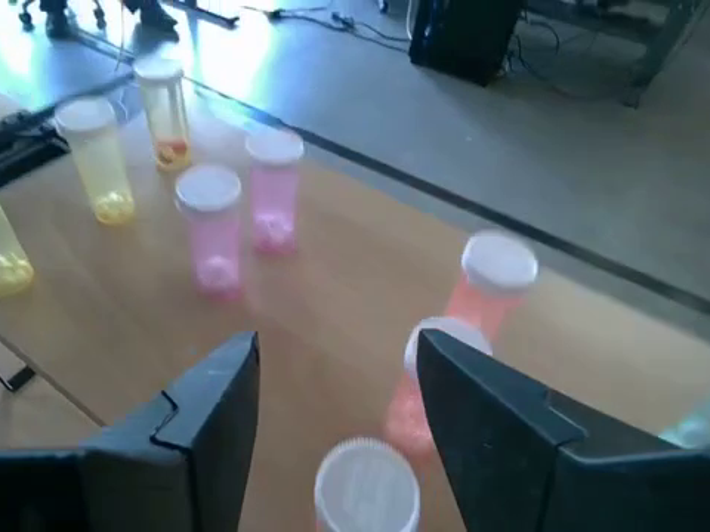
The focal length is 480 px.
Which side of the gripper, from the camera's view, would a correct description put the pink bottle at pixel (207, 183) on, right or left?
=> left
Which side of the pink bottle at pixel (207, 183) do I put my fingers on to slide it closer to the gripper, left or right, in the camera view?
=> left
